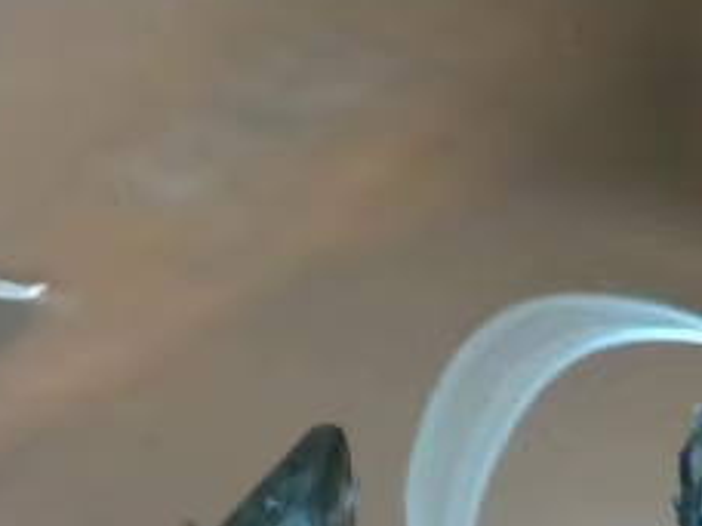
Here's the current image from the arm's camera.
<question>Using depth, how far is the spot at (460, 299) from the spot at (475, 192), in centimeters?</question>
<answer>2.8</answer>
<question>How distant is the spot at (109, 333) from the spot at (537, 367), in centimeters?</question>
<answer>12.3</answer>
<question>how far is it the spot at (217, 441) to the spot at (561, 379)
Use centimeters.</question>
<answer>9.4</answer>
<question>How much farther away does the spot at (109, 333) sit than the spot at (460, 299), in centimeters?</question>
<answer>4.2</answer>
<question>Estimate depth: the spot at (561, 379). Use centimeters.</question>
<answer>23.8</answer>
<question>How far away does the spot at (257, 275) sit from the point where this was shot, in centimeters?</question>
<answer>27.7</answer>
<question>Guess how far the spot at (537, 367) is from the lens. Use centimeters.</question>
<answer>24.1</answer>
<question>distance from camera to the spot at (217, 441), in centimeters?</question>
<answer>27.4</answer>
